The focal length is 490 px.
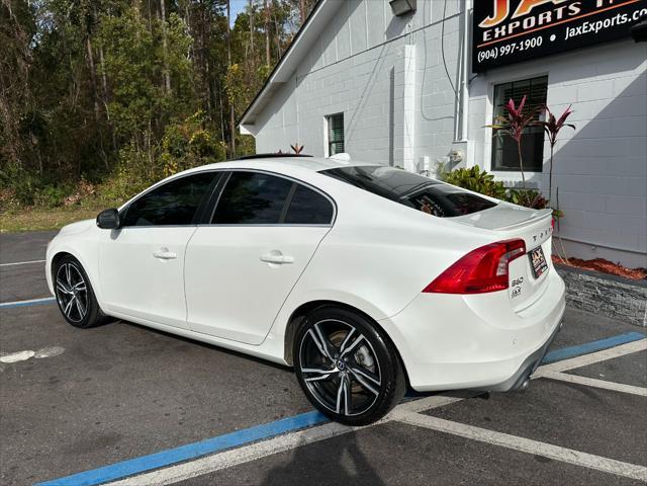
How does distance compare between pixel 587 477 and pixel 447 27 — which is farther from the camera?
pixel 447 27

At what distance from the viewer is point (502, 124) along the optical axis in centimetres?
693

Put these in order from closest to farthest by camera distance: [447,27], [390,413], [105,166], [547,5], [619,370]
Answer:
[390,413] < [619,370] < [547,5] < [447,27] < [105,166]

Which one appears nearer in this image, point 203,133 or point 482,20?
point 482,20

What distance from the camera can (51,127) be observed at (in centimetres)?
1692

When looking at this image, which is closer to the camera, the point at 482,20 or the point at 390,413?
the point at 390,413

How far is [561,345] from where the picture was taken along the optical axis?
166 inches

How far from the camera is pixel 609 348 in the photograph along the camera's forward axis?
4.15m

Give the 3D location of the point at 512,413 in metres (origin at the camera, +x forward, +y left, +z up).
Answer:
(3.15, -1.20, -1.09)

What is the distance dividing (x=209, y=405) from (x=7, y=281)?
4.93 meters

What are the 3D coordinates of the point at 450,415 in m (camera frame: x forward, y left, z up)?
(3.14, -0.81, -1.10)

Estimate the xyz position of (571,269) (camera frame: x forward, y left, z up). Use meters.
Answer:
(5.26, -2.65, -0.29)

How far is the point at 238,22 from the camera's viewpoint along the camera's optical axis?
33531 millimetres

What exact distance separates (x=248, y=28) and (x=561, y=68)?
3148 cm

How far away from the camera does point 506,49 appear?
6762 mm

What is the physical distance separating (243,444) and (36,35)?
59.2ft

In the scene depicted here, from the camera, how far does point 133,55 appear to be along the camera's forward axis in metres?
17.0

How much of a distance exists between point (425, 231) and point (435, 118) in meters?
6.11

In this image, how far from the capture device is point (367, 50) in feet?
32.0

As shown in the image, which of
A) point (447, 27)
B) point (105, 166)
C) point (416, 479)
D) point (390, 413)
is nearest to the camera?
point (416, 479)

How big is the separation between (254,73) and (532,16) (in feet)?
69.3

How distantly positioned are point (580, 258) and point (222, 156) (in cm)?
1587

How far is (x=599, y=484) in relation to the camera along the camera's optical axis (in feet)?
8.13
